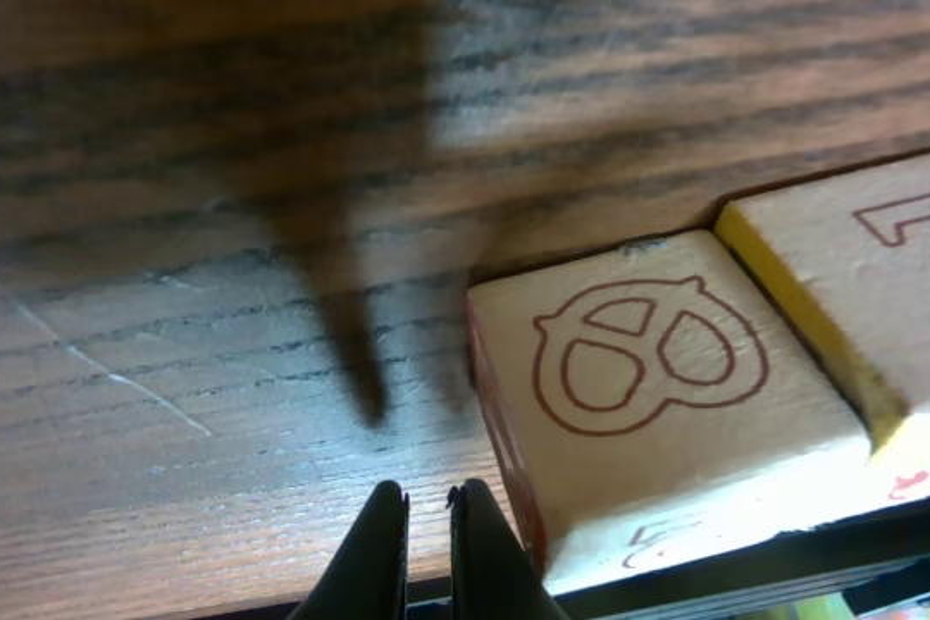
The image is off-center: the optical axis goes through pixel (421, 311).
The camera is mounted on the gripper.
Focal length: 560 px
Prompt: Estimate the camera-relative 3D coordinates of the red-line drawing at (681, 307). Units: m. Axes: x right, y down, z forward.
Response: 0.028, 0.000, 0.061

